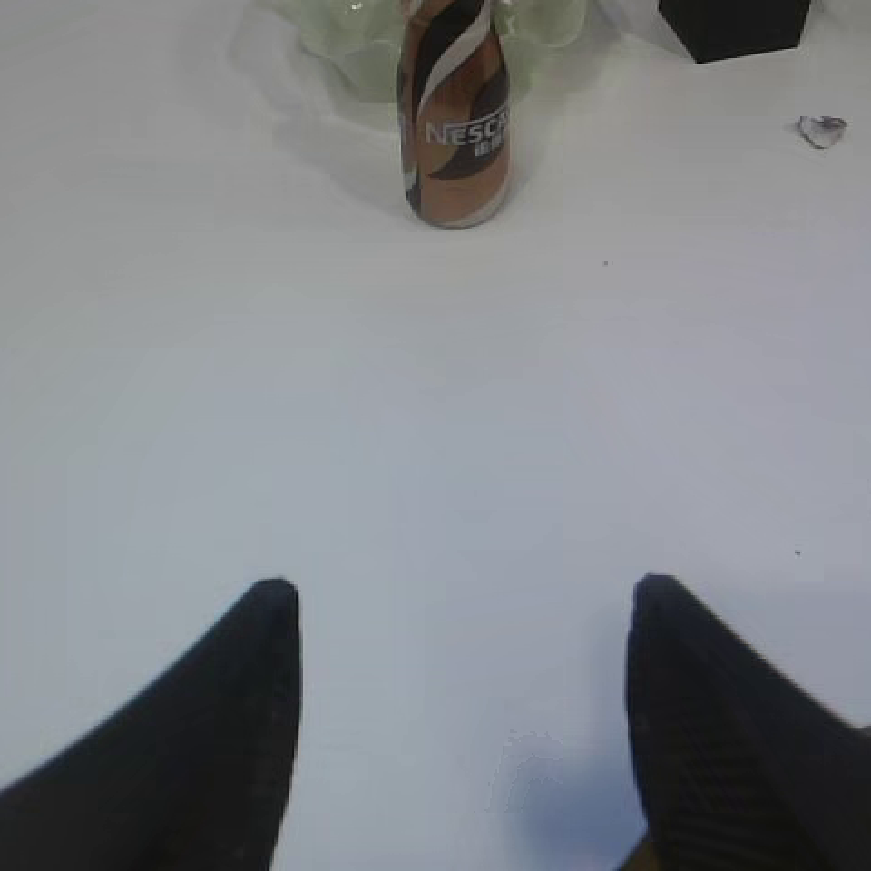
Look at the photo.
> On the wrist camera, does the arm need to shift up or down to be pointed dead at the bottle at (452, 68)?
Up.
> What's the along-axis gap between the gripper tips and the bottle at (452, 68)?
347 millimetres.
> My fingers vs the bottle at (452, 68): how far apart, left to right?
Left by 2 millimetres.
